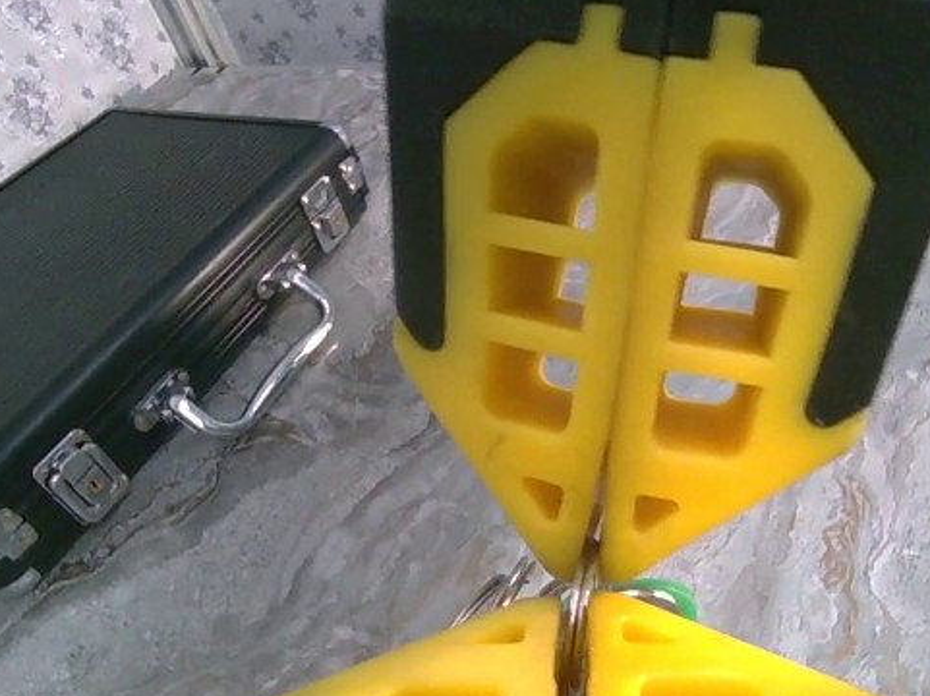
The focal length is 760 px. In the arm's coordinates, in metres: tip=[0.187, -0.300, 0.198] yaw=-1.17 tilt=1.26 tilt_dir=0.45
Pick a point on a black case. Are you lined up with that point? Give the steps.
Black case: at (103, 273)
Where the gripper would land if it went straight down: below the image
Error right in the image ≈ -0.252 m
Error up in the image ≈ 0.257 m
Image right, in the arm's axes = (cos(yaw), sin(yaw)) = (cos(-1.17), sin(-1.17)) = (0.390, -0.921)
Image up, in the arm's axes = (-sin(yaw), cos(yaw)) = (0.921, 0.390)
Move = error right · image right + error up · image up = -0.252 · (0.390, -0.921) + 0.257 · (0.921, 0.390) = (0.138, 0.332) m
Goal = tip + move = (0.187, -0.300) + (0.138, 0.332) = (0.325, 0.032) m
Distance to move = √(0.138² + 0.332²) = 0.360 m
Lined up (within 0.02 m)? 0.360 ≥ 0.02, so no
